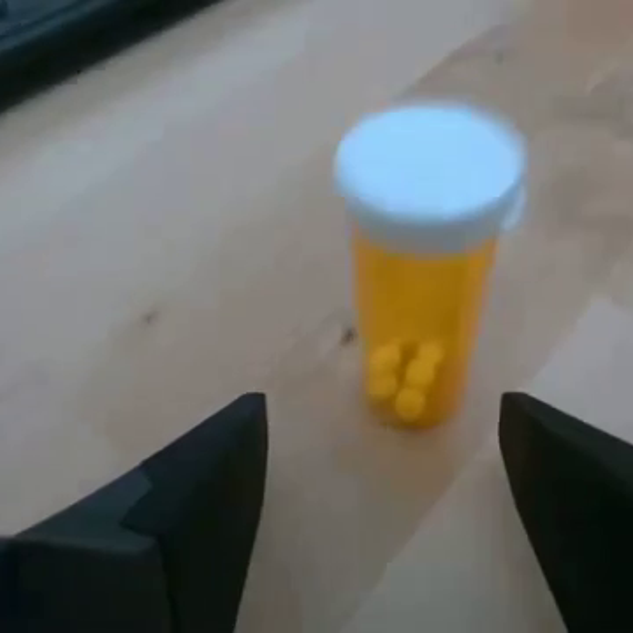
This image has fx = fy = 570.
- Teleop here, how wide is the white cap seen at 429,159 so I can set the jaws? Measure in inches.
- about 1.0 inches
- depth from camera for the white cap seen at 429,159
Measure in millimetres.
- about 81 millimetres
